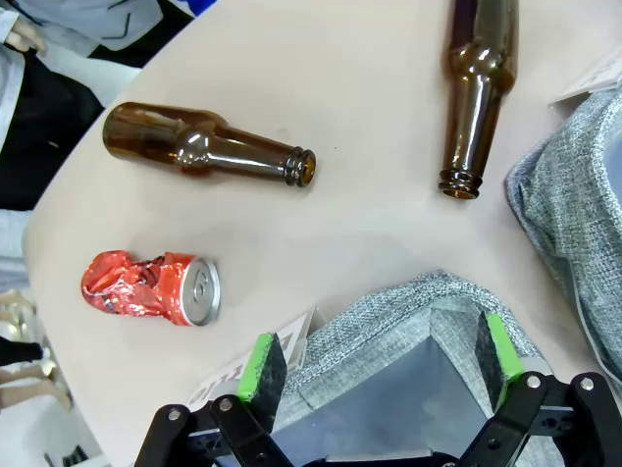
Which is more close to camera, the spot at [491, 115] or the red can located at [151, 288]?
The spot at [491, 115].
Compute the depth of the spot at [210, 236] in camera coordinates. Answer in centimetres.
About 28.0 cm.
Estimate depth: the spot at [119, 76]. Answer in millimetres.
About 1197 mm.
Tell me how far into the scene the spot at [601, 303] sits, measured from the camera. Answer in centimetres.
About 13.4 cm.
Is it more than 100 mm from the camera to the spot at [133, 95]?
Yes.
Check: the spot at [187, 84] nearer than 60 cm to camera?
Yes.
